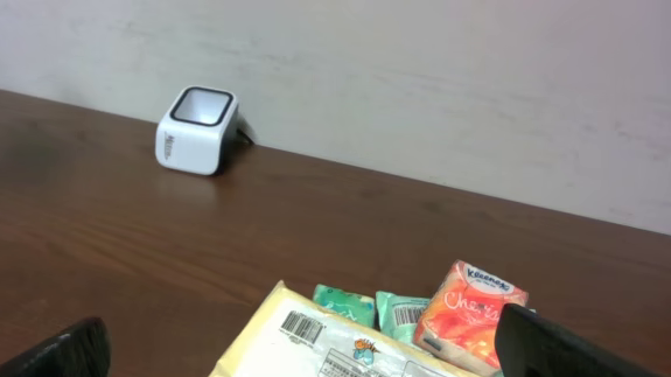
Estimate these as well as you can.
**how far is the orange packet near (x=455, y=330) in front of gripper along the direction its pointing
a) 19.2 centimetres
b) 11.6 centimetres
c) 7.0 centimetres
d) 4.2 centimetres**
b

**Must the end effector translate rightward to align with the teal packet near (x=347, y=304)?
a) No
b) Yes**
b

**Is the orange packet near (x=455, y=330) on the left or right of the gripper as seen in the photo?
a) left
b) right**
b

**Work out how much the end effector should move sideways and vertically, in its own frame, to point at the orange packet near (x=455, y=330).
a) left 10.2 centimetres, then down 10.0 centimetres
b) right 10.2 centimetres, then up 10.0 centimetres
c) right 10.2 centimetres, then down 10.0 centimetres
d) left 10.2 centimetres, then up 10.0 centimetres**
c

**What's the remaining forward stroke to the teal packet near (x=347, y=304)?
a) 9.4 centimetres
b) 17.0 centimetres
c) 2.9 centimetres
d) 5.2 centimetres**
b

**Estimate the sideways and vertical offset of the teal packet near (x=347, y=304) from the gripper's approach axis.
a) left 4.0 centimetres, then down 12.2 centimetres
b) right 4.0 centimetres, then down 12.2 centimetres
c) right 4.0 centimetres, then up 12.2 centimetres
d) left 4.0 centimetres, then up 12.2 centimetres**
b

